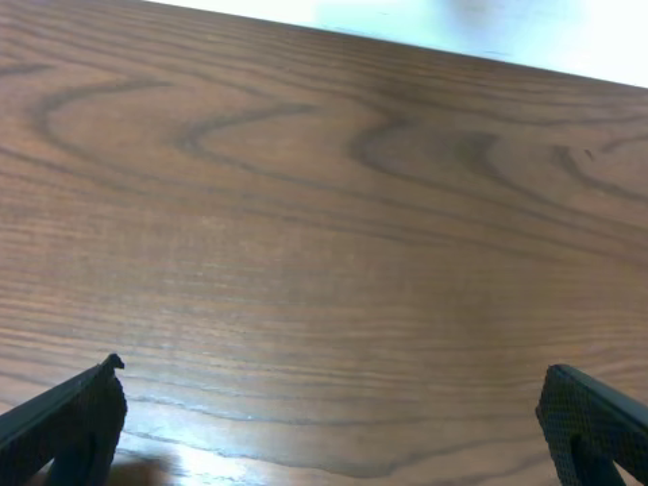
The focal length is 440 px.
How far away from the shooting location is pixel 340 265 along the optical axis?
335 mm

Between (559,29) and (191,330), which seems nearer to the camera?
(191,330)

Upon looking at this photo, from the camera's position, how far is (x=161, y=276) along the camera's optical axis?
32.3 centimetres

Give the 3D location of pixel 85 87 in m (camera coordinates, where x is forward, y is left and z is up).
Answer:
(0.331, 0.181, 0.119)

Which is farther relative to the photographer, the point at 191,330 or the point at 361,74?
the point at 361,74

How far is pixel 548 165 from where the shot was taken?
358 mm

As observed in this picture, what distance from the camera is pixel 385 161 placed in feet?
1.136

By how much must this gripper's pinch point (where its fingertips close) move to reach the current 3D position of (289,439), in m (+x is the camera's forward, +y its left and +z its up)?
(0.224, 0.026, -0.109)

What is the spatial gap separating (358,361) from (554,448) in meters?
0.244

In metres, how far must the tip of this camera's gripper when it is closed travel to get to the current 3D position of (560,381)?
0.048

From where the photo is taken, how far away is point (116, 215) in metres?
0.325

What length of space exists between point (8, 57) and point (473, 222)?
378mm

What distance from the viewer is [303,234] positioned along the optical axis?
0.335 metres

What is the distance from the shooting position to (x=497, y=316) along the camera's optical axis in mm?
342

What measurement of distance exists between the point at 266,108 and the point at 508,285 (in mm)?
236

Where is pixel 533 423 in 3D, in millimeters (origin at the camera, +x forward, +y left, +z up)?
(336, -163, -140)

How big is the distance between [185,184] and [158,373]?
140 millimetres

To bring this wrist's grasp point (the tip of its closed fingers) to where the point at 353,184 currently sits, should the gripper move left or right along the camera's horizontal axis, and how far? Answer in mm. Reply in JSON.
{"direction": "right", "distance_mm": 22}

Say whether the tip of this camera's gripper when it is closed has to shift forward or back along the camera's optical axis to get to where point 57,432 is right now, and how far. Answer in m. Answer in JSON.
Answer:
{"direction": "back", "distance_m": 0.020}

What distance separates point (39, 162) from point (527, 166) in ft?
1.242

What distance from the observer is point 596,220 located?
0.357 meters

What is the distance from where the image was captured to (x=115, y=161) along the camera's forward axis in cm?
32.8

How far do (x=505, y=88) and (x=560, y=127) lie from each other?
0.057 meters

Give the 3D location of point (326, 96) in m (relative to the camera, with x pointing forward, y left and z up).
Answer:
(0.347, -0.002, 0.116)

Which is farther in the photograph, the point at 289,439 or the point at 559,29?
the point at 559,29
